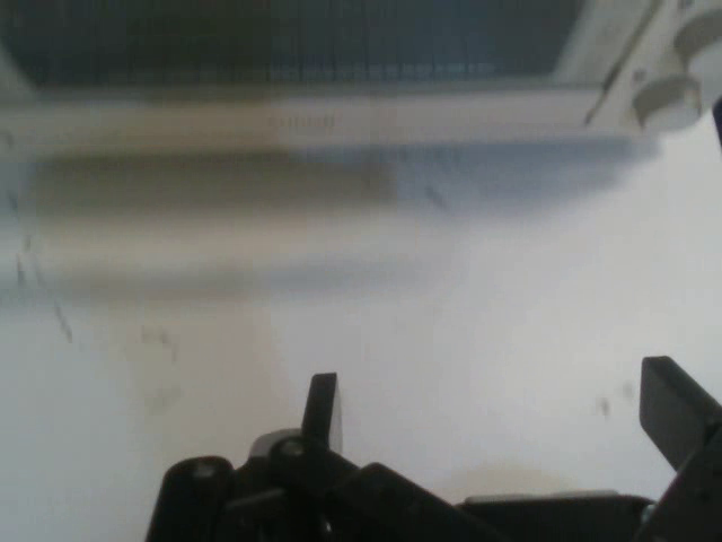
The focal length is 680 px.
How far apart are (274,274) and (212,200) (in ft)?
0.235

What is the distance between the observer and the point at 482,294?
47.9 cm

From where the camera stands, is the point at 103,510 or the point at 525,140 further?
the point at 525,140

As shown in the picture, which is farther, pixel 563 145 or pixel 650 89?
pixel 563 145

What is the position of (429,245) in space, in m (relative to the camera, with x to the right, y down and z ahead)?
(0.048, -0.018, 0.487)

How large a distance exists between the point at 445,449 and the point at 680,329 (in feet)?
0.613

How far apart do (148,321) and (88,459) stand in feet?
0.306

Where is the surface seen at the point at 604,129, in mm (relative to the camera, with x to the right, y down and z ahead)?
(166, -96, 470)

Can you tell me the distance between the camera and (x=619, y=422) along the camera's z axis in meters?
0.456

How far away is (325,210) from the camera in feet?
1.611

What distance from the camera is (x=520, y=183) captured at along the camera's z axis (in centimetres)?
50.6

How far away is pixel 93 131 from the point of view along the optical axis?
1.469 ft

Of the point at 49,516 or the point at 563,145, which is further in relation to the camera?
the point at 563,145

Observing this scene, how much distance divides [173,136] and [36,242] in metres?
0.121

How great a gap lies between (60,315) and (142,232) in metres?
0.077

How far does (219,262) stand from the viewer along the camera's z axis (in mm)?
475

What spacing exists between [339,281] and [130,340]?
0.474ft

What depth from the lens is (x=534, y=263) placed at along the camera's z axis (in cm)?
48.7

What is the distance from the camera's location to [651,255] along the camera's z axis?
49.4 centimetres

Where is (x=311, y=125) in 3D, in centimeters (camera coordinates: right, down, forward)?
(-3.3, -9.7, 45.7)

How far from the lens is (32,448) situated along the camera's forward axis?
1.416ft
